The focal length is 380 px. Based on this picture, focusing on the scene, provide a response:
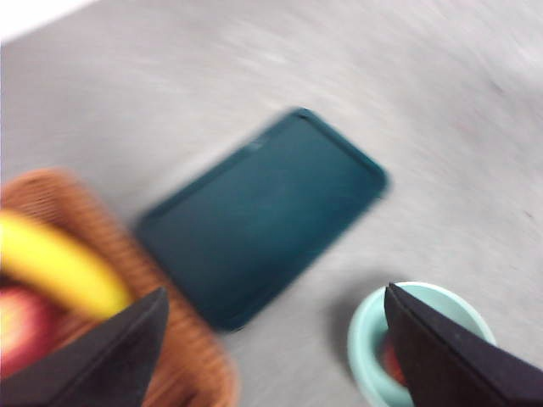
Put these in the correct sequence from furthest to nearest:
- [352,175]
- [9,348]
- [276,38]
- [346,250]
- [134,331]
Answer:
[276,38] > [352,175] > [346,250] > [9,348] > [134,331]

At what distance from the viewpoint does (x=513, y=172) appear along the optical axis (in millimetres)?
475

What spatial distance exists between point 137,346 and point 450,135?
49.1cm

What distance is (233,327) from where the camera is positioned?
0.369 meters

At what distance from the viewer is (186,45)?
554 millimetres

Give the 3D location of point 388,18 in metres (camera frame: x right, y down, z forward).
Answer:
(0.171, -0.289, 0.602)

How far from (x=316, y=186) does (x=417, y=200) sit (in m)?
0.120

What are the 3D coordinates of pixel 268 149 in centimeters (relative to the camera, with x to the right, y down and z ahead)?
(-1.2, -6.7, 47.2)

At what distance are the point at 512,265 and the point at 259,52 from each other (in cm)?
42.3

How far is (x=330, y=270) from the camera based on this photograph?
1.326ft

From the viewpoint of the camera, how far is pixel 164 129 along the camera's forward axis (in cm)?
48.3

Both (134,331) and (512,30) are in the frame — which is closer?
(134,331)

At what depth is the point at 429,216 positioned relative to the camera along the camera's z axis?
44.1 cm

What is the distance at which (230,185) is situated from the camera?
444 millimetres

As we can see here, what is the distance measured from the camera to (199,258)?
15.72 inches

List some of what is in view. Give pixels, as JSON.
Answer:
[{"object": "plum", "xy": [392, 366]}, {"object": "bowl", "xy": [366, 335]}]

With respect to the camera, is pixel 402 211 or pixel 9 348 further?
pixel 402 211

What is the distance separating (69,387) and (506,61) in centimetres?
66.7
